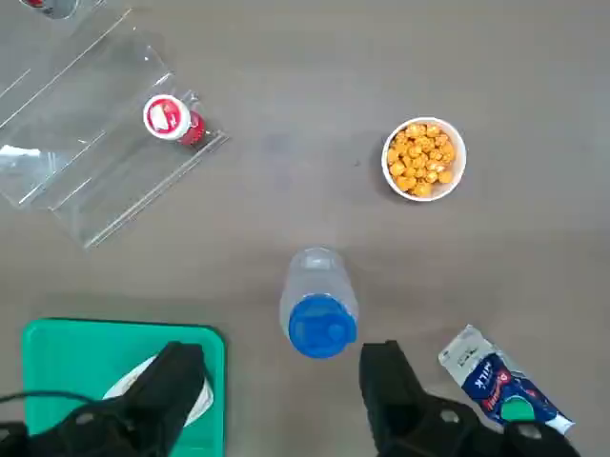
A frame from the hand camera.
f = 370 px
distance camera to the spot at pixel (157, 201): 59.1 cm
the spot at pixel (336, 99) depth from viewpoint: 56.6 cm
3D dist the spot at pixel (158, 319) to the spot at pixel (73, 56): 43.5 cm
measured depth of the spot at pixel (474, 375): 50.5 cm
